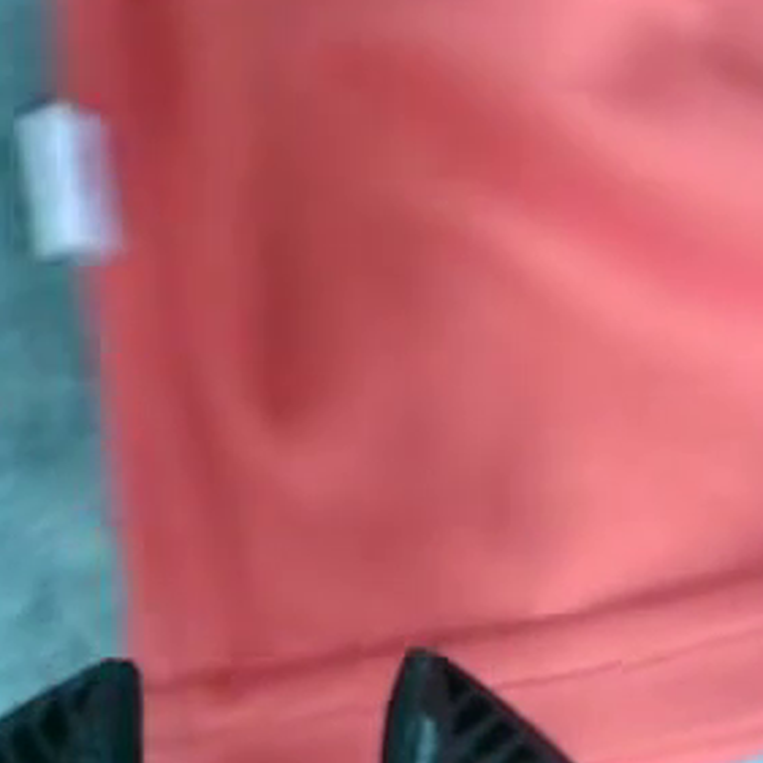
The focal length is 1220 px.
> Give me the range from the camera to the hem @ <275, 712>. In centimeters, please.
about 14.7 cm
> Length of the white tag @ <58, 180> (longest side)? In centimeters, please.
about 2.0 cm
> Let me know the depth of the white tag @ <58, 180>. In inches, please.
about 5.9 in
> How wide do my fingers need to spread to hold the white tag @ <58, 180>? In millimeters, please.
about 11 mm
